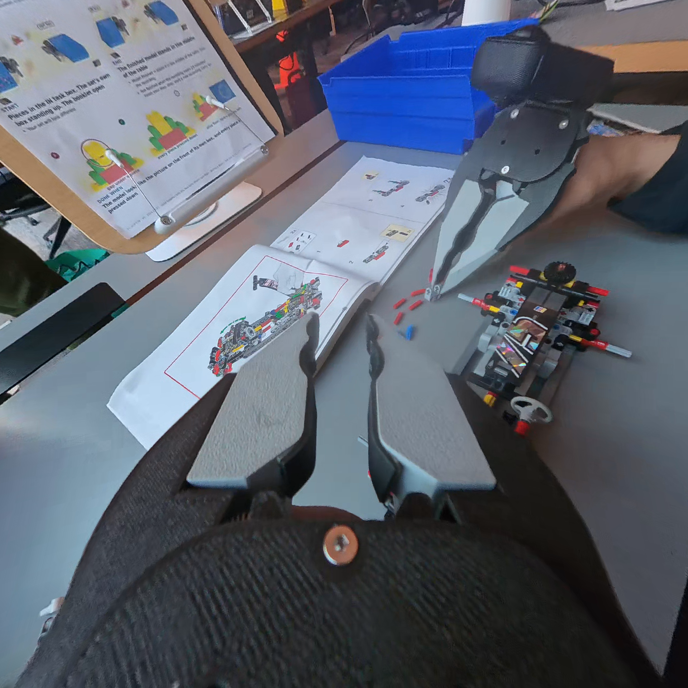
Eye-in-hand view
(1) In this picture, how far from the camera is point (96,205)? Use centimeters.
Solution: 34 centimeters
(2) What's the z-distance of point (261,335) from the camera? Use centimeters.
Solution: 31 centimeters
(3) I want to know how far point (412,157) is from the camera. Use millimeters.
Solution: 486 millimeters
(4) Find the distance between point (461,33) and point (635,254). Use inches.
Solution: 20 inches
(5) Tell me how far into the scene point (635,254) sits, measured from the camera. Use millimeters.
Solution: 285 millimeters
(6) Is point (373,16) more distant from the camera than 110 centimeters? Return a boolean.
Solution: true
